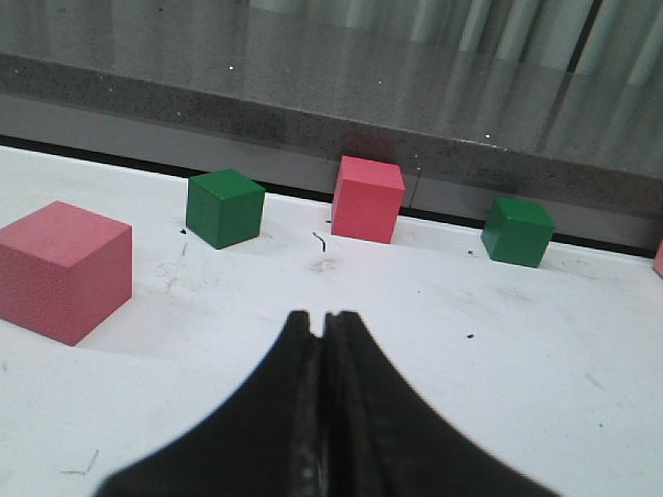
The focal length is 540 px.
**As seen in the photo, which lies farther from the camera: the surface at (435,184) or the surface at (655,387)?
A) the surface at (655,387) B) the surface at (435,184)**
B

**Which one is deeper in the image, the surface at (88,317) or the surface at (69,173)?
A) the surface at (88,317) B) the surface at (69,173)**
B

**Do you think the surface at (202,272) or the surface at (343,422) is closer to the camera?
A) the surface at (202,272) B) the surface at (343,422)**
B

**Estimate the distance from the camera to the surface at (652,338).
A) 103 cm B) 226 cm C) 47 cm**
C

